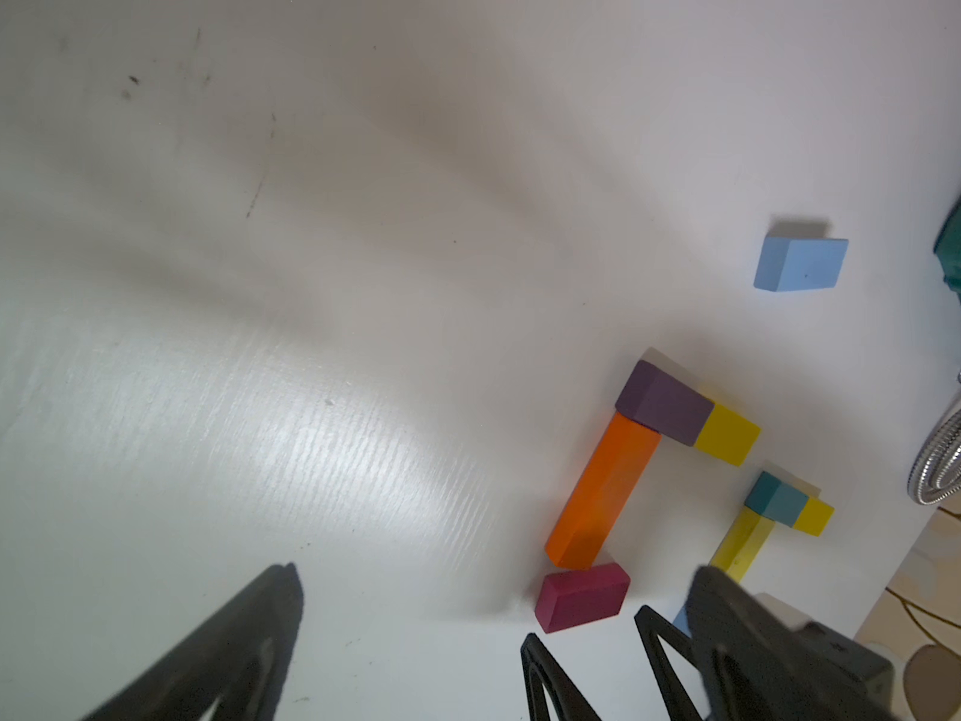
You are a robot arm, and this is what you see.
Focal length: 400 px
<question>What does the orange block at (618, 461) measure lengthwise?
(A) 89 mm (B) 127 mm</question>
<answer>A</answer>
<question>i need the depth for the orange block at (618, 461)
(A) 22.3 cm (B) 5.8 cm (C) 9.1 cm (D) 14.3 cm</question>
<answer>A</answer>
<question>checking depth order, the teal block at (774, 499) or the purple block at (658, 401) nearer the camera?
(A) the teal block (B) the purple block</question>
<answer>B</answer>
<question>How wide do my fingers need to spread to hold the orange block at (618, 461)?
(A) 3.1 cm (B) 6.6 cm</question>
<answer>A</answer>
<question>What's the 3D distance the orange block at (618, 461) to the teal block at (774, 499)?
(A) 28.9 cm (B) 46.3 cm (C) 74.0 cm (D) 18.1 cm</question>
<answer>D</answer>
